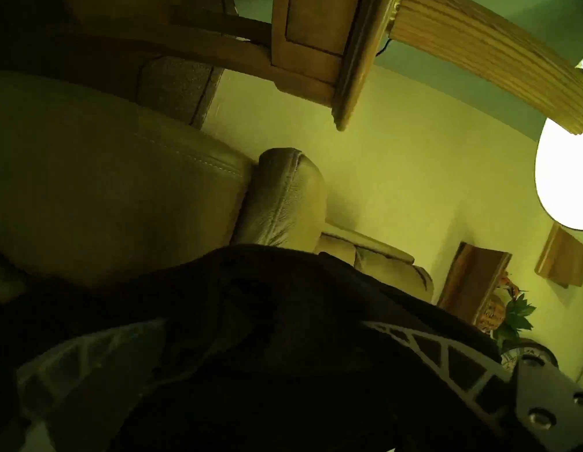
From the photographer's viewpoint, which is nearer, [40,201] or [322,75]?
[40,201]

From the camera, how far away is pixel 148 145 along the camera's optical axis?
0.547 feet

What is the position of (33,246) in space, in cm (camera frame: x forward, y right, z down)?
(16.1, -17.7, 1.1)

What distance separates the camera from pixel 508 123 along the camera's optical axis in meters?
1.238

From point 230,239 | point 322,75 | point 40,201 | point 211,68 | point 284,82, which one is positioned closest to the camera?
point 40,201

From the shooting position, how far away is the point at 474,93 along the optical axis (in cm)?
116.5

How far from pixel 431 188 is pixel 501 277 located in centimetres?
48.0

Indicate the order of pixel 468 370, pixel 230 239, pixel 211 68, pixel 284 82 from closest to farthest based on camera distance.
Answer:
pixel 468 370, pixel 230 239, pixel 284 82, pixel 211 68

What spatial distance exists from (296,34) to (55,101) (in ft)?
0.944

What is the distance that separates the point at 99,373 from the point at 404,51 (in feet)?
4.521

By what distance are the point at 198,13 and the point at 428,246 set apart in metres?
1.232

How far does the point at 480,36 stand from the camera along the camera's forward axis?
0.407 metres

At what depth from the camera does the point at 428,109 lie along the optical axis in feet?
4.172

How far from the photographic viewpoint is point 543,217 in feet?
4.130

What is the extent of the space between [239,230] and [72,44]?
670 millimetres

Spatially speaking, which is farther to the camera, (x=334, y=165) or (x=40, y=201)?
(x=334, y=165)

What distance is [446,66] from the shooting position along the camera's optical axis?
42.29 inches

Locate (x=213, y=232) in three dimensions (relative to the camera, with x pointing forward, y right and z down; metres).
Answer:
(0.219, -0.060, 0.004)

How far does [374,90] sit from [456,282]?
0.943 metres

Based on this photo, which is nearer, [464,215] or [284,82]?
[284,82]

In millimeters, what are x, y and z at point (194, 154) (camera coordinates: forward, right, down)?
(185, -64, -49)

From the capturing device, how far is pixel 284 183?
23.8cm

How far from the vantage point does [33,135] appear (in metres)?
0.153
